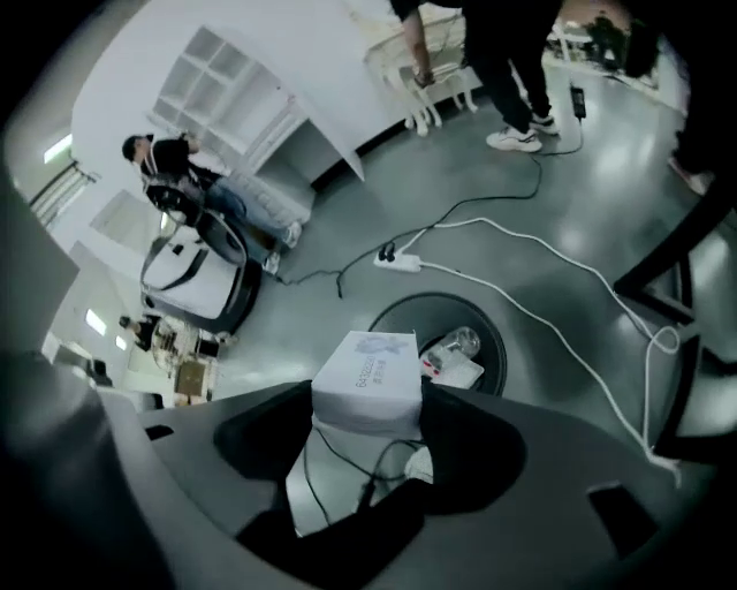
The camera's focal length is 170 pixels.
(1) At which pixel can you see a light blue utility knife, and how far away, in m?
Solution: can't see any light blue utility knife
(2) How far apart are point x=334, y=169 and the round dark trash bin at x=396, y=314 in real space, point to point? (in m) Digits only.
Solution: 1.79
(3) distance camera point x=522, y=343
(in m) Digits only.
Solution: 0.34
